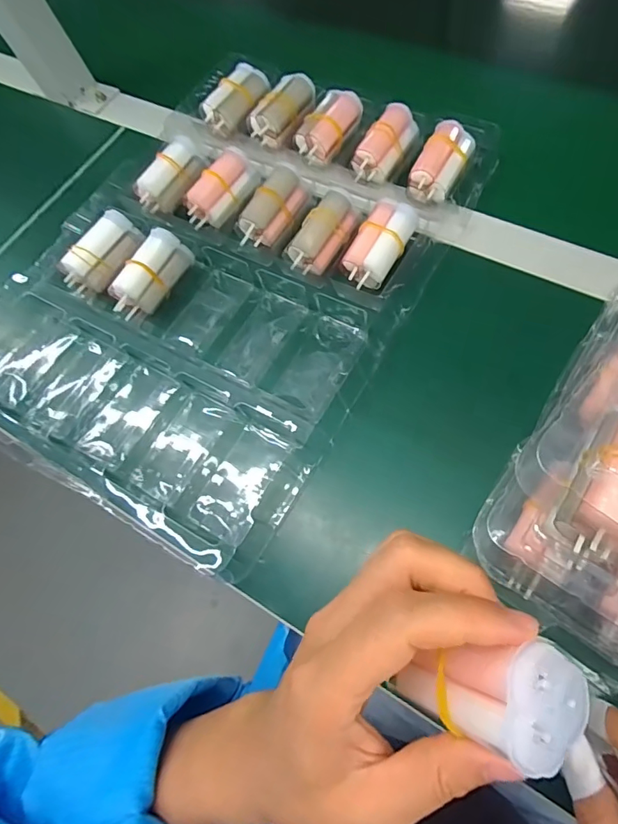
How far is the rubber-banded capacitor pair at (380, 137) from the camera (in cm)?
38.2
